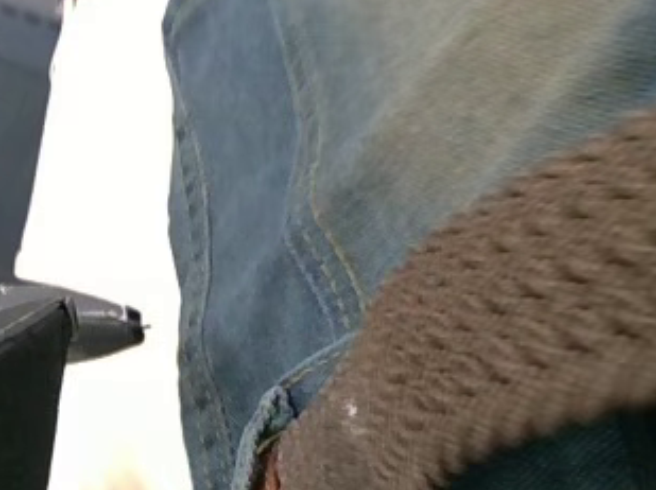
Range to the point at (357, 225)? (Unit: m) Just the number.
0.172
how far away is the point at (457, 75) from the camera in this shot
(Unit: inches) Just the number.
6.3
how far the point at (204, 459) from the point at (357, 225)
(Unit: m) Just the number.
0.089
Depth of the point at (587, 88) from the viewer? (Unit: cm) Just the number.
12.3
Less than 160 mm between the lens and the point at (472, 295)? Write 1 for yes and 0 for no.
1
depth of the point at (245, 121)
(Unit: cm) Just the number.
25.5
